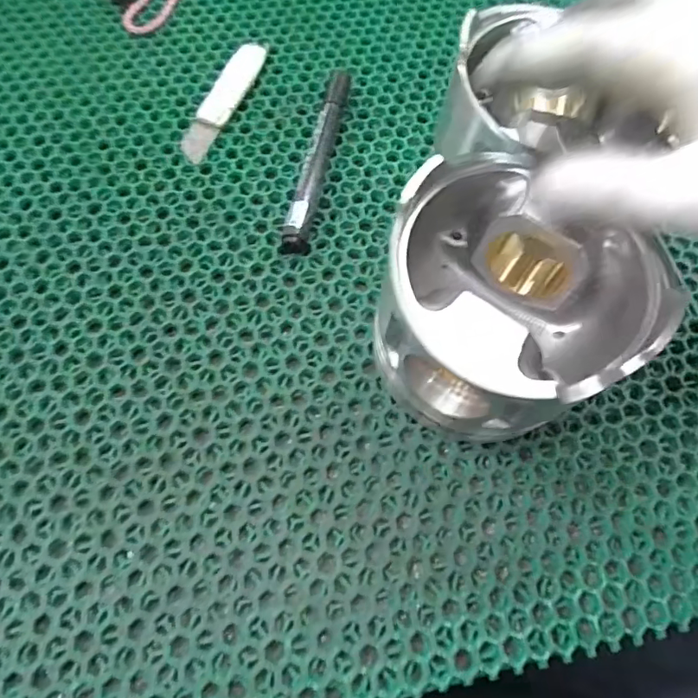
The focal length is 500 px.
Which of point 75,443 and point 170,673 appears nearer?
point 170,673

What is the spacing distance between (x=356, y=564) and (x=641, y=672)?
0.29m

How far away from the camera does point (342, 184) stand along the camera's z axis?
0.33 metres

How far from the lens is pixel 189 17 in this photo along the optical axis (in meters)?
0.38

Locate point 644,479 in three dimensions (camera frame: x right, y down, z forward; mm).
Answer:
(156, 69, 262)

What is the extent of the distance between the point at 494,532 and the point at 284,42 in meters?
0.37

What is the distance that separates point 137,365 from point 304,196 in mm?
139

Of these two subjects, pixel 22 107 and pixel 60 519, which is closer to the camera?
pixel 60 519

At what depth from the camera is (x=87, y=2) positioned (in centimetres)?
37.7

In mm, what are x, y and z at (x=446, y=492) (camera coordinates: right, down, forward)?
(50, 74, 256)

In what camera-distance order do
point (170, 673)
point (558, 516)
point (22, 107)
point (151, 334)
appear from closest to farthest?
point (170, 673), point (558, 516), point (151, 334), point (22, 107)

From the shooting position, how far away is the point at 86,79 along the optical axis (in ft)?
1.15

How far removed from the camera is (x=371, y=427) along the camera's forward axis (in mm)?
267

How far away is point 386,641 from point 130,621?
0.12 meters

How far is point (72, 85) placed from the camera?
0.35 metres

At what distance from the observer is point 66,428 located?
0.26 meters

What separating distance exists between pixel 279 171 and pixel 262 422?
170 millimetres

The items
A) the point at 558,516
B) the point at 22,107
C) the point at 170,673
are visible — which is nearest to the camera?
the point at 170,673

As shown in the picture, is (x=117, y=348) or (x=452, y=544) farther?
(x=117, y=348)

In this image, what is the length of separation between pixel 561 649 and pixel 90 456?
247 mm

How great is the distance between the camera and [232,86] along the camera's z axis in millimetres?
348

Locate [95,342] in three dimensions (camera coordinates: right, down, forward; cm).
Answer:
(-14.2, -0.4, 27.8)

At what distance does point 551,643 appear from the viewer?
0.23m
